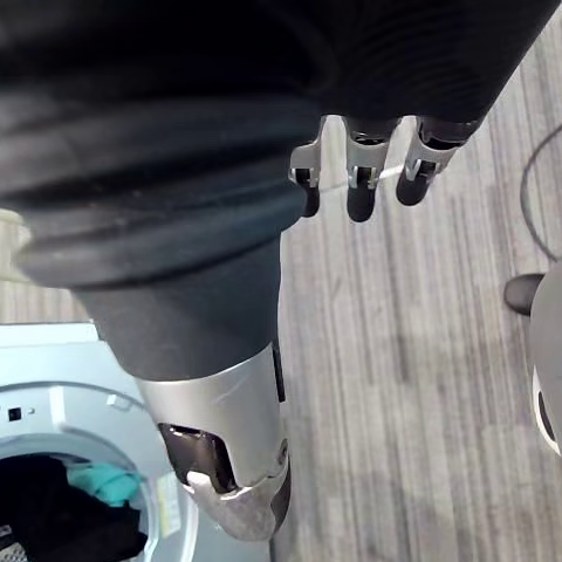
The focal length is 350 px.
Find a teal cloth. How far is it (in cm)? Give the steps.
Pixel: (102, 480)
Edges: (67, 469), (135, 494)
Size in the image = sqrt((135 - 67)^2 + (494 - 469)^2) = 72 px
Real size ≈ 10.3 cm
Distance from the camera = focal length * real size / size in the image = 350 * 10.3 / 72 = 50.1 cm
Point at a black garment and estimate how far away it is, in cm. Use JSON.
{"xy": [61, 523], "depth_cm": 49.2}
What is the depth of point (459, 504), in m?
0.614
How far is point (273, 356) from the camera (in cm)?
7.5
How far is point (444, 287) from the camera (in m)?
0.639
